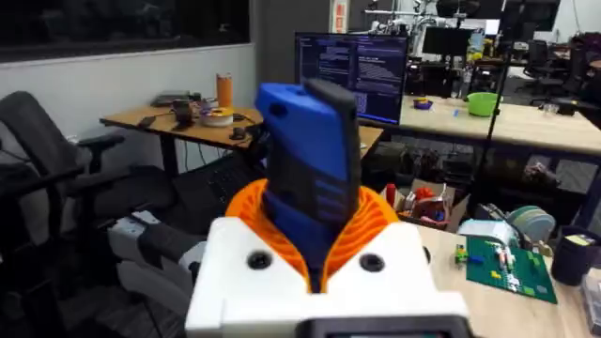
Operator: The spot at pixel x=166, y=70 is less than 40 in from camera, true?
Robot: nope
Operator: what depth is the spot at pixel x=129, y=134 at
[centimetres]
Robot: about 248.9 cm
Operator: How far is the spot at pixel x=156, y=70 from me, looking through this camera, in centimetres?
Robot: about 254.5 cm
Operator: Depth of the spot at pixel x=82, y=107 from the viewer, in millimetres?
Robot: about 2121 mm
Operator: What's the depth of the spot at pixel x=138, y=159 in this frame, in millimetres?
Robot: about 2596 mm
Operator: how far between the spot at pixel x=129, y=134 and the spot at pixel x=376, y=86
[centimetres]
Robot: about 187.4 cm
